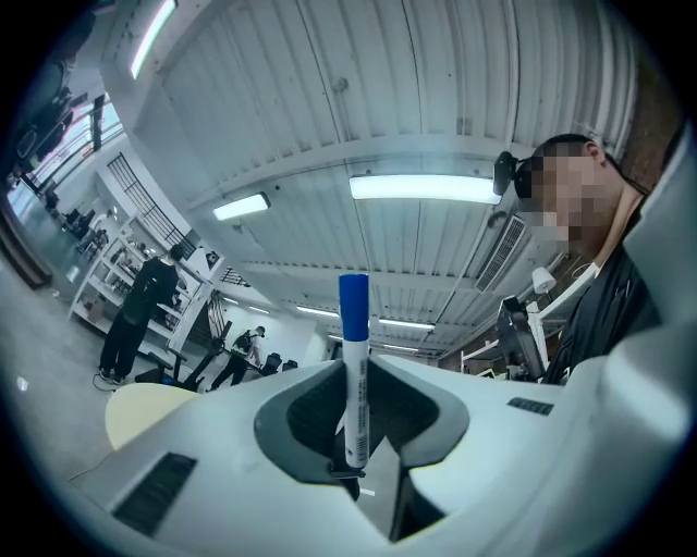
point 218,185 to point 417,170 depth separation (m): 0.52
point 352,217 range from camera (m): 1.94
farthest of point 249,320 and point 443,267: point 249,320
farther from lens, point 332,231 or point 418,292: point 418,292
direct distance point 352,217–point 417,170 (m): 0.91
